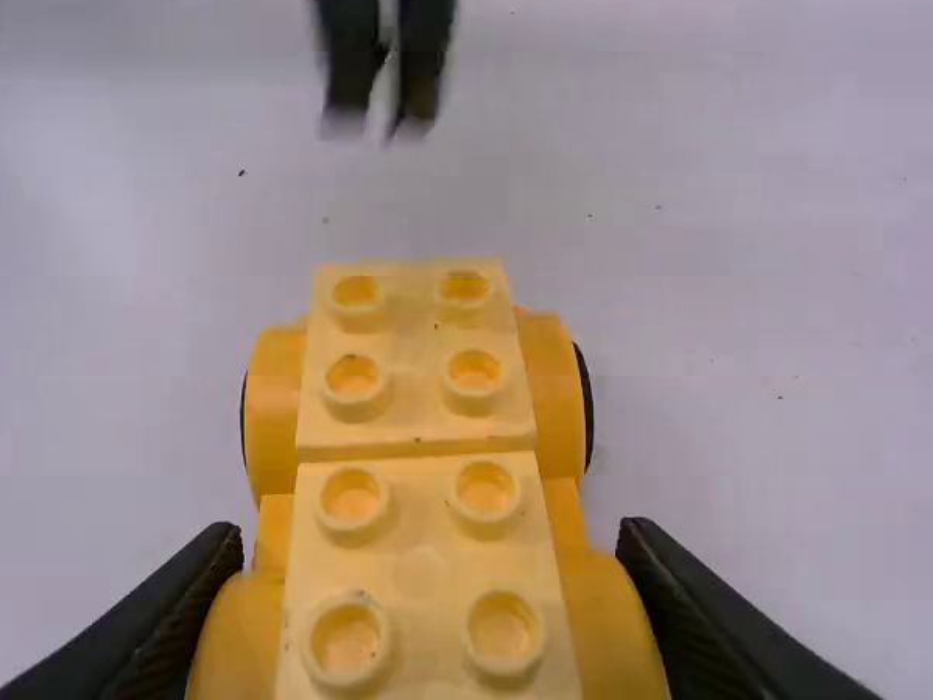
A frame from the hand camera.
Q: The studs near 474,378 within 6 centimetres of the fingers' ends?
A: yes
